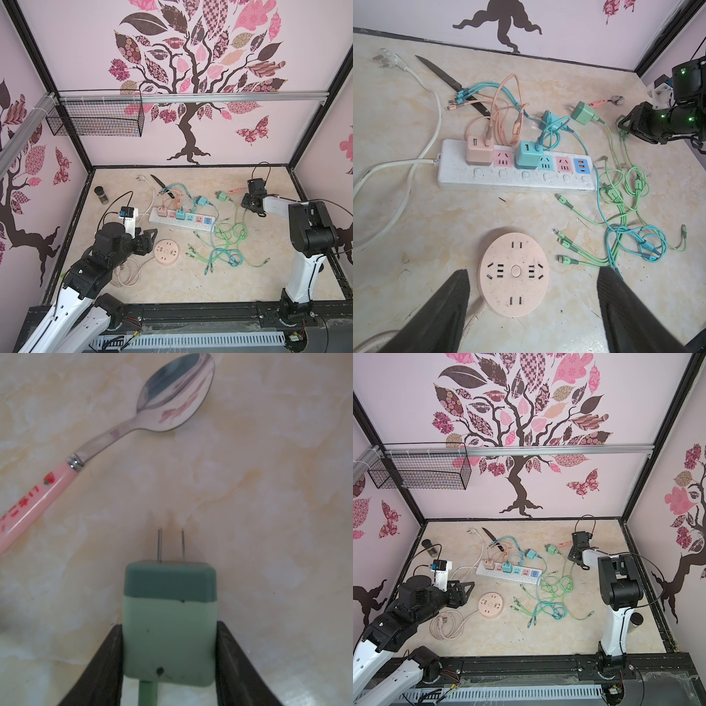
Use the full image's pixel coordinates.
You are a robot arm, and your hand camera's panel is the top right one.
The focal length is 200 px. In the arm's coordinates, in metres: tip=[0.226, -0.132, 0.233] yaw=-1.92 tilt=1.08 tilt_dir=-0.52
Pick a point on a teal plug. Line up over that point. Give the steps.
Teal plug: at (526, 153)
Going straight down, the gripper lands at: (483, 298)
Offset right in the image ≈ 0.039 m
Offset up in the image ≈ 0.189 m
Image right, in the arm's axes = (cos(yaw), sin(yaw)) = (cos(-1.92), sin(-1.92)) = (-0.342, -0.940)
Image up, in the arm's axes = (-sin(yaw), cos(yaw)) = (0.940, -0.342)
Move = offset right × image right + offset up × image up = 0.039 × (-0.342, -0.940) + 0.189 × (0.940, -0.342) = (0.164, -0.101) m
Target = tip + move = (0.226, -0.132) + (0.164, -0.101) = (0.390, -0.233) m
Length of the move = √(0.164² + (-0.101)²) = 0.193 m
Lined up to begin with (within 0.02 m)? 0.193 ≥ 0.02, so no
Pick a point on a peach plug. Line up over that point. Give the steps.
Peach plug: at (479, 151)
Going straight down, the gripper lands at: (483, 298)
Offset right in the image ≈ -0.036 m
Offset up in the image ≈ 0.176 m
Image right, in the arm's axes = (cos(yaw), sin(yaw)) = (cos(-1.92), sin(-1.92)) = (-0.342, -0.940)
Image up, in the arm's axes = (-sin(yaw), cos(yaw)) = (0.940, -0.342)
Move = offset right × image right + offset up × image up = -0.036 × (-0.342, -0.940) + 0.176 × (0.940, -0.342) = (0.178, -0.026) m
Target = tip + move = (0.226, -0.132) + (0.178, -0.026) = (0.404, -0.158) m
Length of the move = √(0.178² + (-0.026)²) = 0.180 m
Lined up to begin with (within 0.02 m)? 0.180 ≥ 0.02, so no
